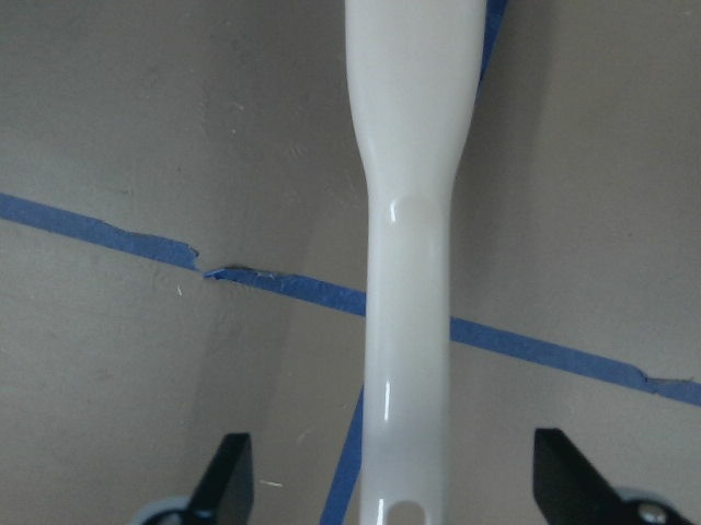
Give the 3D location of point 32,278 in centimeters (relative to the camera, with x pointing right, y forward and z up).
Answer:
(-13.2, 20.4, -0.8)

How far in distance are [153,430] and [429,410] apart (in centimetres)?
14.0

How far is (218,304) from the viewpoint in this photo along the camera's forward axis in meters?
0.206

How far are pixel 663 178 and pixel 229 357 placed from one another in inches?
7.33

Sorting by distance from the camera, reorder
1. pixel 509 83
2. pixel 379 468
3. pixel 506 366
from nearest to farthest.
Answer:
pixel 379 468 → pixel 509 83 → pixel 506 366

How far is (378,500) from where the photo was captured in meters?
0.134

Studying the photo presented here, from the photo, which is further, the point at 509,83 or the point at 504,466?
the point at 504,466

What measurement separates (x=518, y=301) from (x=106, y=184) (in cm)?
16.9

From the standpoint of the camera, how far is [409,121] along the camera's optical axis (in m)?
0.138

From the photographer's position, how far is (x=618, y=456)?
0.719 feet

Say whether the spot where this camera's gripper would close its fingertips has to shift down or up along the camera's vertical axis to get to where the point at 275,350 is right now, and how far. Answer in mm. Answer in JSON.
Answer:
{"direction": "up", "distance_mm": 22}

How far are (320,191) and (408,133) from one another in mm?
65

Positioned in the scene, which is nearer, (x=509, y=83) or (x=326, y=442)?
(x=509, y=83)

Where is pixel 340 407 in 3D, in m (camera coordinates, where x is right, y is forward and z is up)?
(-0.007, 0.215, -0.063)

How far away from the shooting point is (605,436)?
21.7cm

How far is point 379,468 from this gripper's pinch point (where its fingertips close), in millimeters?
26

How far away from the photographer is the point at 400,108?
0.138 metres

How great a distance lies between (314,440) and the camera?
21.8 cm

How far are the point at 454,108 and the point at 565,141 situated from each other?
0.075 m

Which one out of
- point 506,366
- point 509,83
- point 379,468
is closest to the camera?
point 379,468

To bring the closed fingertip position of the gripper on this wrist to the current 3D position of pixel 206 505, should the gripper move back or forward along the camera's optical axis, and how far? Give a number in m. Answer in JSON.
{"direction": "back", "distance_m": 0.050}

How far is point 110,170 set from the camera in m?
0.195

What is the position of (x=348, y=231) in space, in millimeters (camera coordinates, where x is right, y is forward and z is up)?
(-3, 199, 11)

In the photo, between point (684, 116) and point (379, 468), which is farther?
point (684, 116)

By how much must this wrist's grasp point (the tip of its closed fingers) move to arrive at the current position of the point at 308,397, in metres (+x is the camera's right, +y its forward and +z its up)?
(-0.031, 0.055, 0.001)

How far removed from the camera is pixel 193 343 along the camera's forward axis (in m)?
0.210

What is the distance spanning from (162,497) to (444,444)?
152mm
